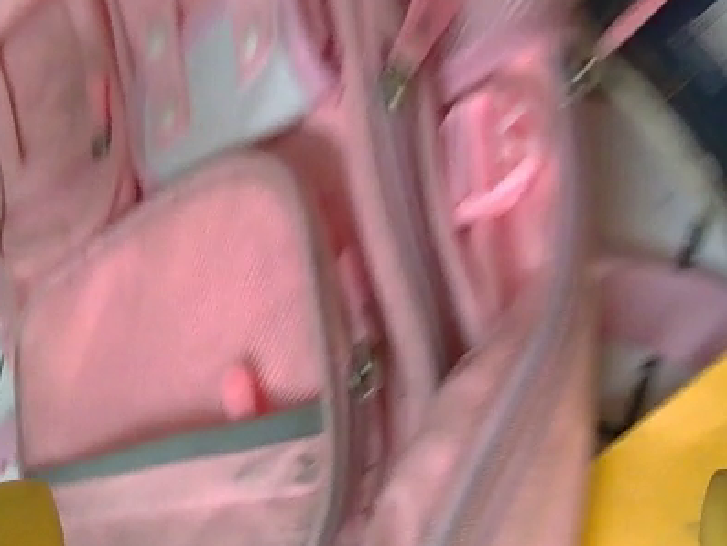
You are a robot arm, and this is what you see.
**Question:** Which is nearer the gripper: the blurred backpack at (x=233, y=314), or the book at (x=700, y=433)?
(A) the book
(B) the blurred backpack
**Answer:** (A) the book

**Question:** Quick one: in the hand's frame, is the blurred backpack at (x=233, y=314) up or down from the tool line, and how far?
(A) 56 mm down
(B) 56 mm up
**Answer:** (A) 56 mm down

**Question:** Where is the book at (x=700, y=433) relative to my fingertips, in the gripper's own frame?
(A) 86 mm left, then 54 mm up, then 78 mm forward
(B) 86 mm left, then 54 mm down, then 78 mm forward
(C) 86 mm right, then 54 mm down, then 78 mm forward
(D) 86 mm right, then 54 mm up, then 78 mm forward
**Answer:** (C) 86 mm right, then 54 mm down, then 78 mm forward

